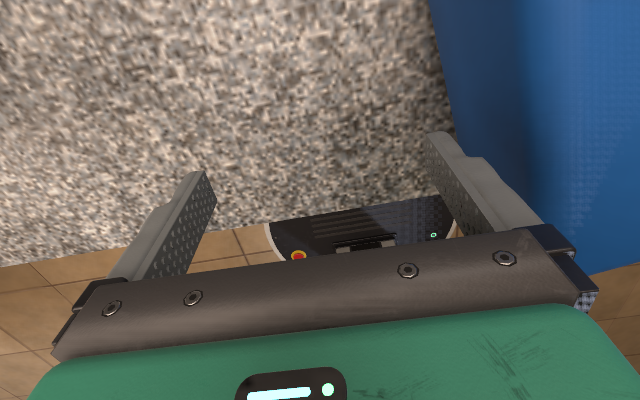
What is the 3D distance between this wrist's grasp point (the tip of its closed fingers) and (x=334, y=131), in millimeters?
85

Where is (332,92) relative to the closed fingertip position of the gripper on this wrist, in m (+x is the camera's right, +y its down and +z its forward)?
(0.011, -0.059, 0.059)

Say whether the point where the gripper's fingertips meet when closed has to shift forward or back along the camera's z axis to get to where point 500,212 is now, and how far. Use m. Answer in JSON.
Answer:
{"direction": "back", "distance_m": 0.065}

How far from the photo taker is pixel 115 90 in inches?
8.55

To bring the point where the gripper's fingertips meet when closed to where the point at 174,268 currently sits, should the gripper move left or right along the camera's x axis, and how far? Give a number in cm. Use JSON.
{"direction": "left", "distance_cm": 5.4}

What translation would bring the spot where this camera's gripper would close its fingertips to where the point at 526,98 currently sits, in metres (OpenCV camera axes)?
(0.079, -0.022, -0.046)

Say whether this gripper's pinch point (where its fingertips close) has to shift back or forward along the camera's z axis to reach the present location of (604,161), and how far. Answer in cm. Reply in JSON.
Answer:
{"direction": "back", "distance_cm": 4.1}

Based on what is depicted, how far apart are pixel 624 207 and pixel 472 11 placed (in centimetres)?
10.5

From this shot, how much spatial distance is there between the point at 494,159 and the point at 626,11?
0.281 feet

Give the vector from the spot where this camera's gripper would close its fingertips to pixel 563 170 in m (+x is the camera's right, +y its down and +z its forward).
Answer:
(0.099, 0.004, -0.038)

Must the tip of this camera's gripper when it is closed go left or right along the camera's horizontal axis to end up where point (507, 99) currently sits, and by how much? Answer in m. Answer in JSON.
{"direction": "right", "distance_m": 0.079}

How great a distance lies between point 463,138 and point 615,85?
109 millimetres

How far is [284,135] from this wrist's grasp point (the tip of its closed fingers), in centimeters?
8.7

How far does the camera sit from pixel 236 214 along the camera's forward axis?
28.3cm

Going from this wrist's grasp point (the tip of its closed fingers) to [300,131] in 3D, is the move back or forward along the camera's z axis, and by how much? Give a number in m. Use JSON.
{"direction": "forward", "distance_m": 0.075}

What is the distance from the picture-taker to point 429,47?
20.8 cm

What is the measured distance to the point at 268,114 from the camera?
231 mm

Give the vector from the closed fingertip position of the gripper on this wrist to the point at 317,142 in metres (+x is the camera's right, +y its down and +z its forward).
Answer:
(0.001, -0.028, 0.081)

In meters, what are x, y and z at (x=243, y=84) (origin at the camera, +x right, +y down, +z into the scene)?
(-0.052, -0.079, 0.218)

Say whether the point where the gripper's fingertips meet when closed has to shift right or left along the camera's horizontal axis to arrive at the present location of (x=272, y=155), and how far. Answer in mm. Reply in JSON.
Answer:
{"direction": "left", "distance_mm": 35}
